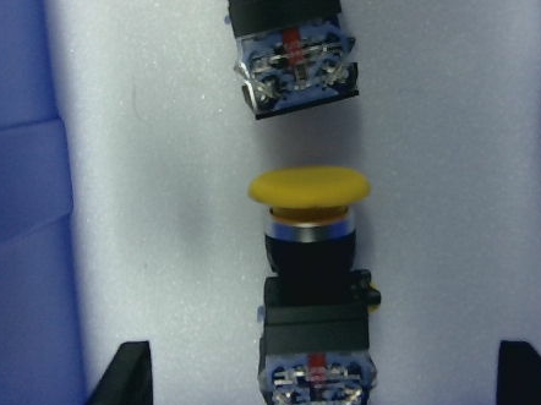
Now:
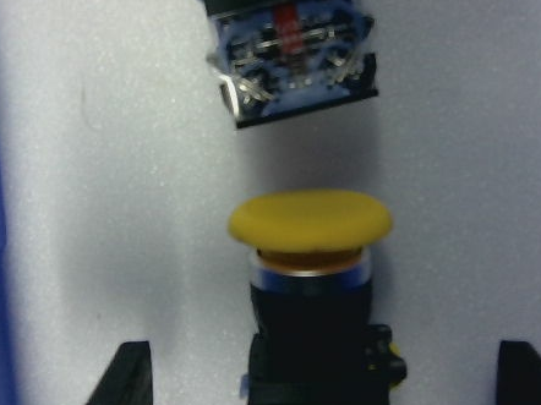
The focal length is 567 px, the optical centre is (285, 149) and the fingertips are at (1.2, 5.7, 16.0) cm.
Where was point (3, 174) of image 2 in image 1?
[71, 155]
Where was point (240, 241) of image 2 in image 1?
[257, 202]
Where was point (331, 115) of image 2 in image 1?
[325, 109]
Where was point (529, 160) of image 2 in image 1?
[477, 143]
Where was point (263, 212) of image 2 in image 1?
[274, 181]
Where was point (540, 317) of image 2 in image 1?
[486, 265]
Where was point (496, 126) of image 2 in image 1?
[451, 117]
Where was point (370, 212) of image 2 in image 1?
[353, 180]
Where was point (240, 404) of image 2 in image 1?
[256, 332]
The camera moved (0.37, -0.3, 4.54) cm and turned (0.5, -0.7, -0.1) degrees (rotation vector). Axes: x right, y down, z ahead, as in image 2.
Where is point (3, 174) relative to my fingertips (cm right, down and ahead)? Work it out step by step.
In image 1: (71, 155)
Lens distortion: small
Corrected for the turn = (71, 155) rotated by (-0.5, 0.7, 0.1) degrees = (79, 160)
Parallax in x = 79 - 3 = 76 px
Pixels from centre = 79 - 285 = -206 px
Depth = (focal length * move right - pixels from centre * move ahead) / parallax = (567 * 0.37 - (-206) * 4.54) / 76 = (209.79 - (-935.24)) / 76 = 1145.03 / 76 = 15.1 cm
Right of the camera = (x - centre x) * depth / focal length = (3 - 285) * 15.1 / 567 = -7.5 cm
Down from the camera = (y - centre y) * depth / focal length = (174 - 149) * 15.1 / 567 = 0.7 cm
Offset = (right, down, depth) - fingertips = (-7.5, 0.7, 15.1) - (1.2, 5.7, 16.0) = (-8.7, -5.0, -0.9) cm
Would the fingertips close on that exact spot? no
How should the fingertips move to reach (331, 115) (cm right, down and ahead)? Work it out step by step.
In image 1: (325, 109)
Lens distortion: small
Corrected for the turn = (325, 109) rotated by (-0.5, 0.7, 0.1) degrees = (332, 114)
Parallax in x = 332 - 331 = 1 px, too small to triangulate
Estimated depth: about 15.2 cm
Right of the camera = (x - centre x) * depth / focal length = (331 - 285) * 15.2 / 567 = 1.2 cm
Down from the camera = (y - centre y) * depth / focal length = (115 - 149) * 15.2 / 567 = -0.9 cm
Offset = (right, down, depth) - fingertips = (1.2, -0.9, 15.2) - (1.2, 5.7, 16.0) = (0.0, -6.6, -0.8) cm
Would the fingertips close on that exact spot? no
